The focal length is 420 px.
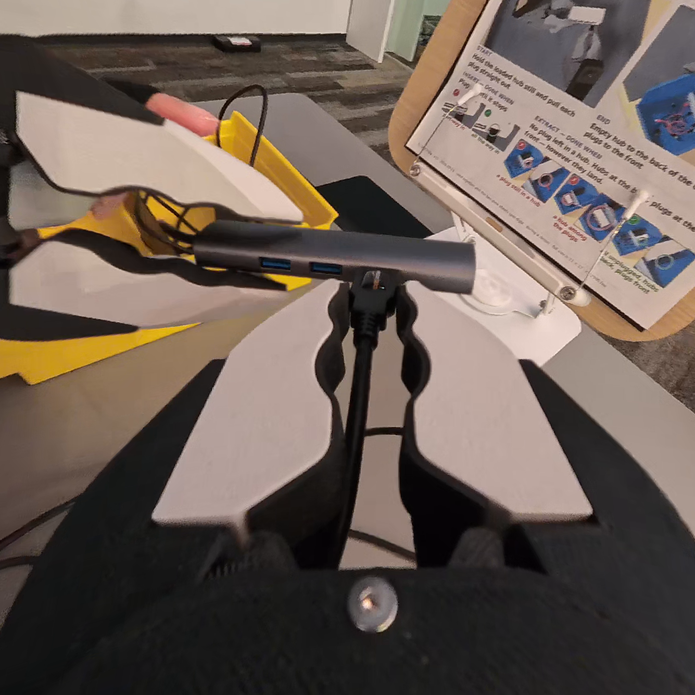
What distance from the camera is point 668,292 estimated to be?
294 millimetres

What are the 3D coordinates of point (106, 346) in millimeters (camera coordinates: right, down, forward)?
(-198, -4, 370)

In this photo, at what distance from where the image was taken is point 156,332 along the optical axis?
1.294 feet

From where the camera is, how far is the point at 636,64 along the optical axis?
0.279 m

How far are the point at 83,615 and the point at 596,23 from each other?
17.04 inches

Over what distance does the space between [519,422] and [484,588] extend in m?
0.034

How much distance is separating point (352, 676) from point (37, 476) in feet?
1.169

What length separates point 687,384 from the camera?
1502mm

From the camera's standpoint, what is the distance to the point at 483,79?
35.6 centimetres

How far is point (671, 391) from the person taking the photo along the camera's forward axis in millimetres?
1465

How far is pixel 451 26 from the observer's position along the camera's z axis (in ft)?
1.207

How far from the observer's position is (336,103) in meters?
2.433

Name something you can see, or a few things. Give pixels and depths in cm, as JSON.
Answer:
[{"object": "printed instruction sheet", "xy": [664, 81], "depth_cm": 27.1}]

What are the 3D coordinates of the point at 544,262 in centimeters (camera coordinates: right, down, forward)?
(17.2, -7.5, 34.3)
